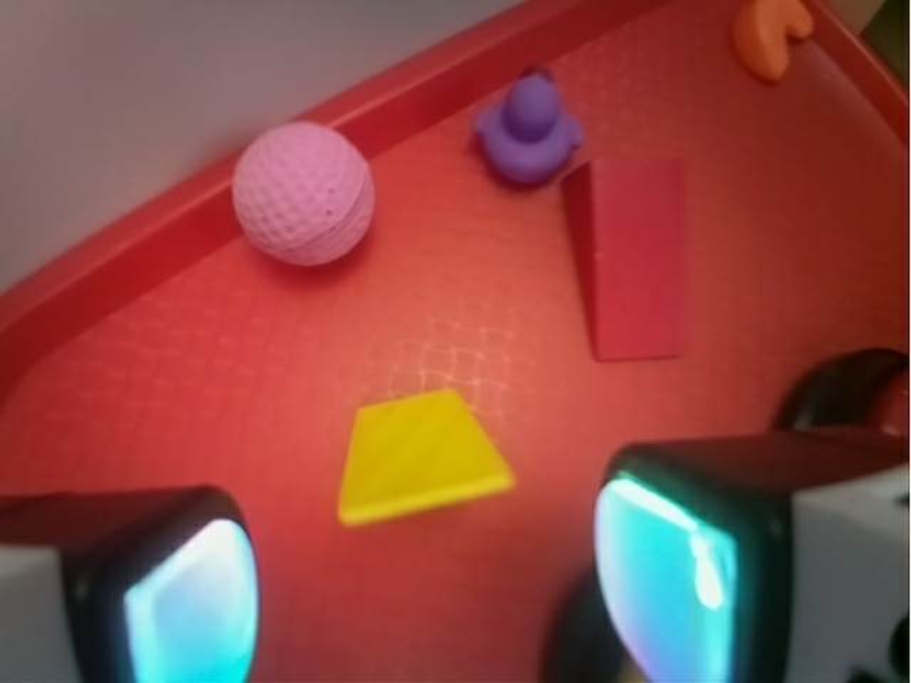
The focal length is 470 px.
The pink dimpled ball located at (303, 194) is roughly 37 mm across.
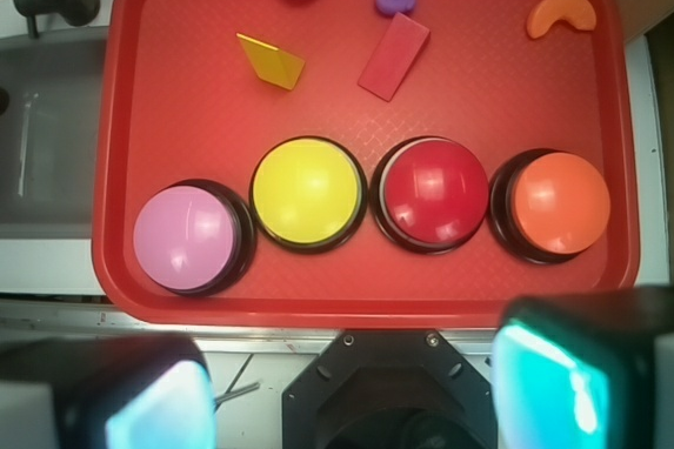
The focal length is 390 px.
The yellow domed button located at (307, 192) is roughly 79 mm across.
